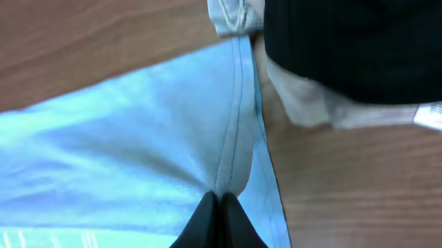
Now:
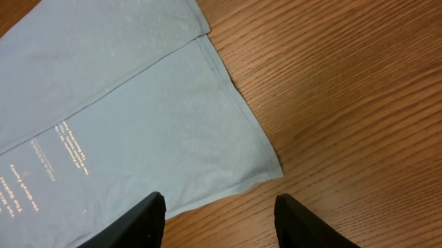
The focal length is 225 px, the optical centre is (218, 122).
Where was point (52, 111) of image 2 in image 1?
[77, 197]
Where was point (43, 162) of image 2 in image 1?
[54, 240]
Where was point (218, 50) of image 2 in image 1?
[289, 226]
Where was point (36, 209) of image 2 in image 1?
out of view
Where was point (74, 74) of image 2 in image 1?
[112, 173]
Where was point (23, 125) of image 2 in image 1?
[43, 195]
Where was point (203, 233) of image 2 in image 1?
out of view
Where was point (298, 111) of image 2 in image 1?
out of view
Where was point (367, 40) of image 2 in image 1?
out of view
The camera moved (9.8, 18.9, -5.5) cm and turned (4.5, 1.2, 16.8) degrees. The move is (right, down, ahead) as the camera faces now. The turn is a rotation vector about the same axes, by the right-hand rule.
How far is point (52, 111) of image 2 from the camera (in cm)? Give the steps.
Same point in image 1: (77, 197)
Lens distortion: small
With the camera's turn undone = (77, 197) rotated by (-4.5, -1.2, -16.8) degrees = (97, 259)
Shift in y = 259 − 111 = 148 px
Pixels from centre = 259 − 122 = 137 px
Depth = (focal length × move down − pixels from centre × move ahead) / shift = (225 × 18.9 − 137 × (-5.5)) / 148 = (4252.5 − (-753.5)) / 148 = 5006 / 148 = 33.8 cm
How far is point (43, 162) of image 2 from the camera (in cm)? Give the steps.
Same point in image 1: (54, 240)
Lens distortion: small
With the camera's turn undone = (54, 240) rotated by (-4.5, -1.2, -16.8) degrees = (84, 312)
Shift in y = 312 − 162 = 150 px
Pixels from centre = 312 − 122 = 190 px
Depth = (focal length × move down − pixels from centre × move ahead) / shift = (225 × 18.9 − 190 × (-5.5)) / 150 = (4252.5 − (-1045)) / 150 = 5297.5 / 150 = 35.3 cm
